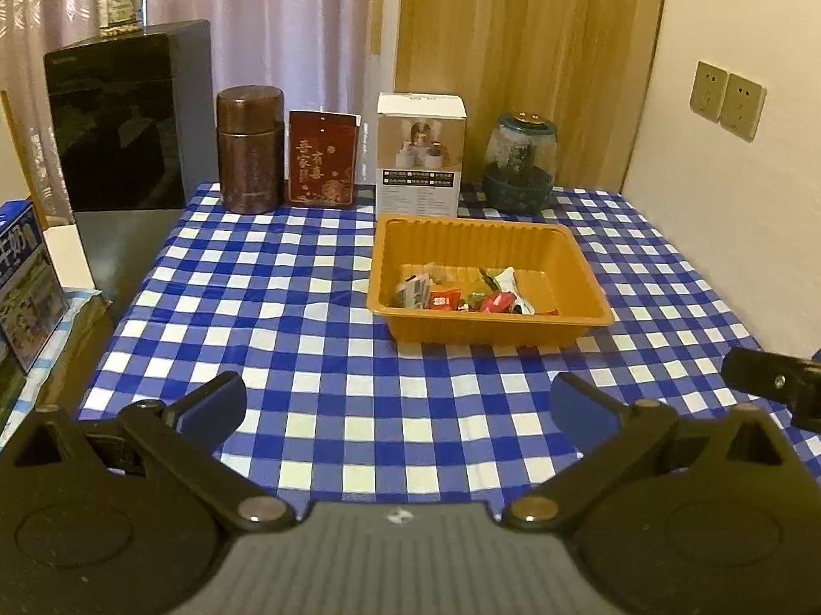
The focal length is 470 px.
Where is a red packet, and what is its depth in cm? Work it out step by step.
Location: (322, 139)
Opposite edges: (289, 157), (355, 160)
Apparent size = sqrt((355 - 289)^2 + (160 - 157)^2) = 66 px
Actual size: about 10.7 cm
Depth = focal length * actual size / apparent size = 470 * 10.7 / 66 = 76.2 cm
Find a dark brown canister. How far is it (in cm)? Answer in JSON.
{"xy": [250, 111], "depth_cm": 66.0}
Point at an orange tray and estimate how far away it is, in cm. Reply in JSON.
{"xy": [554, 277], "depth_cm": 63.0}
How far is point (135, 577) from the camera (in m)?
0.040
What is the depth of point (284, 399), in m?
0.440
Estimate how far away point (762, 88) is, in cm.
50.1
